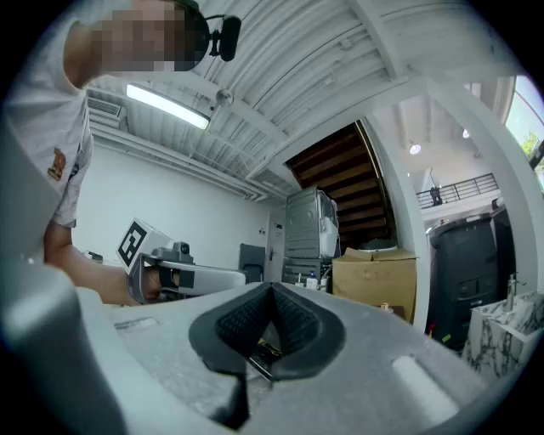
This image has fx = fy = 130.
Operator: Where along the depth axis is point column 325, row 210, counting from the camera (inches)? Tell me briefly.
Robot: The camera sees point column 325, row 210 at a depth of 61.2 inches.
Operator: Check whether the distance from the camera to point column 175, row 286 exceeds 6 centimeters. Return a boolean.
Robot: True
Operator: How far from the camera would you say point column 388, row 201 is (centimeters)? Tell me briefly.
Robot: Point column 388, row 201 is at a depth of 232.3 centimeters.
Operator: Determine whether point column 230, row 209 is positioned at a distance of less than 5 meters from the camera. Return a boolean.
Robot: True
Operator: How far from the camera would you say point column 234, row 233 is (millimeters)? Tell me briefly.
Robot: The range from the camera to point column 234, row 233 is 2856 millimeters.
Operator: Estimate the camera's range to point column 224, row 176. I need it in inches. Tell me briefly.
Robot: Relative to the camera, point column 224, row 176 sits at a depth of 100.9 inches.
